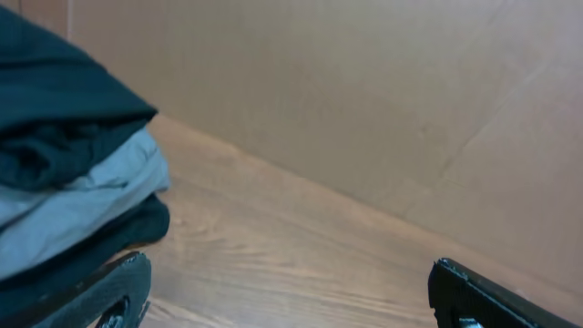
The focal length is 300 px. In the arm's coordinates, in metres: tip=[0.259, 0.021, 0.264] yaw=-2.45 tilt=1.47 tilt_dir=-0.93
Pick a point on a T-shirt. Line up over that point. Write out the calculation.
T-shirt: pixel (55, 108)
Where the gripper would land: below the picture
Gap right in the picture ≈ -0.179 m
Gap up in the picture ≈ 0.179 m
Picture right, in the arm's axes = (cos(yaw), sin(yaw)) = (cos(-2.45), sin(-2.45)) = (-0.770, -0.638)
Picture up, in the arm's axes = (-sin(yaw), cos(yaw)) = (0.638, -0.770)
Move = gap right × picture right + gap up × picture up = -0.179 × (-0.770, -0.638) + 0.179 × (0.638, -0.770) = (0.252, -0.024) m
Goal = tip + move = (0.259, 0.021) + (0.252, -0.024) = (0.511, -0.003) m
Distance to move = √(0.252² + (-0.024)²) = 0.253 m
Lined up already (within 0.02 m)? 0.253 ≥ 0.02, so no
